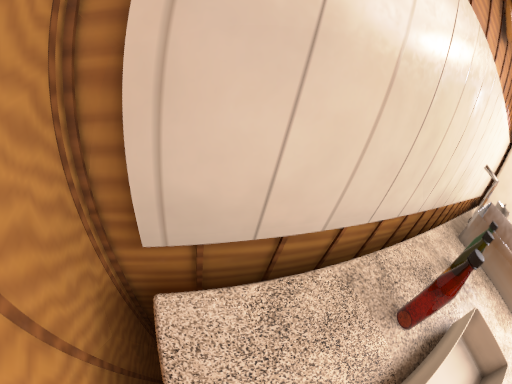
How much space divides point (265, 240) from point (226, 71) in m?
0.424

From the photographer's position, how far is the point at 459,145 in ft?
1.705

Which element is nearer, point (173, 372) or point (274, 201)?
point (173, 372)

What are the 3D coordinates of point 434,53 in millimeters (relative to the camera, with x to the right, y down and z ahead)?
(374, -290, 264)

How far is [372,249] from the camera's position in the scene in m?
0.888

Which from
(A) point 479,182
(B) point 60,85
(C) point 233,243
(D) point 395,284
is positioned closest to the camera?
(B) point 60,85

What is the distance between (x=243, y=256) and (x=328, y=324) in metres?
0.318

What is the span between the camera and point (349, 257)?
834mm

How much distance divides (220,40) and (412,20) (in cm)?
34.3

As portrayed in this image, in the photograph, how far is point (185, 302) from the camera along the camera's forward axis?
274 mm

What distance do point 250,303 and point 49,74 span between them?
0.426 meters

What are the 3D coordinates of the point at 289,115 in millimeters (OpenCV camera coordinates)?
(47, -107, 282)

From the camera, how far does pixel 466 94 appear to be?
1.208 feet

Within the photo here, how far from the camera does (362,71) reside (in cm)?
26.4

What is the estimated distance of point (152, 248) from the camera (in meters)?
0.439

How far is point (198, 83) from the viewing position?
0.720 ft

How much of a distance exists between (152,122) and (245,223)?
0.243 metres

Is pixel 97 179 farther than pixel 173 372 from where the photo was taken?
Yes

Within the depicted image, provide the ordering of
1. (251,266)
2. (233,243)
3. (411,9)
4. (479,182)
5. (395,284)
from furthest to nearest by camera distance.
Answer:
(479,182) → (251,266) → (233,243) → (395,284) → (411,9)

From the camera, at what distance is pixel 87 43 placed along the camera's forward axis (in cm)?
17.0

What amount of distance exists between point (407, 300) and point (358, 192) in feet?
0.904

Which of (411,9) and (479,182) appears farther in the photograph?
(479,182)

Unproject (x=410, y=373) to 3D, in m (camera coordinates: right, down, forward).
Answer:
(0.269, 0.316, 0.201)
